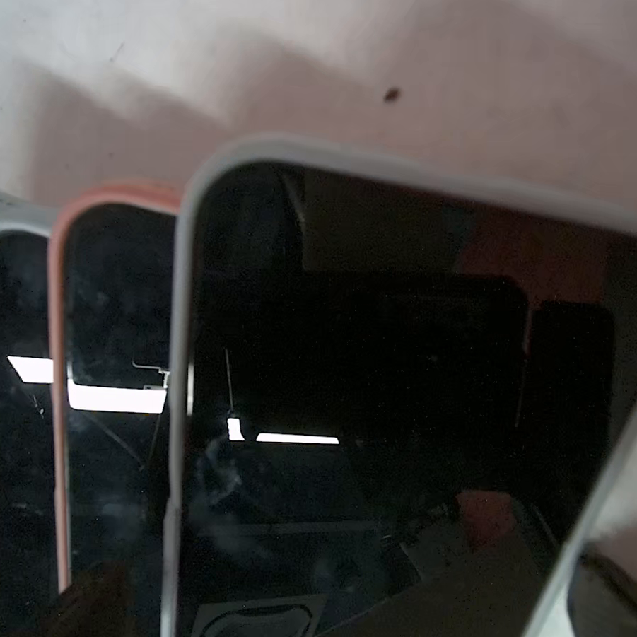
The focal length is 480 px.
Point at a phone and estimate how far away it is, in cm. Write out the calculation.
Location: (391, 403)
Edge pixels: (170, 442), (618, 461)
Apparent size = sqrt((618 - 170)^2 + (461 - 442)^2) = 448 px
Physical size ≈ 8.3 cm
Depth = focal length * physical size / apparent size = 480 * 8.3 / 448 = 8.9 cm
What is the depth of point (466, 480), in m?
0.089
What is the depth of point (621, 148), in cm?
7.6
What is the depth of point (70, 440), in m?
0.095
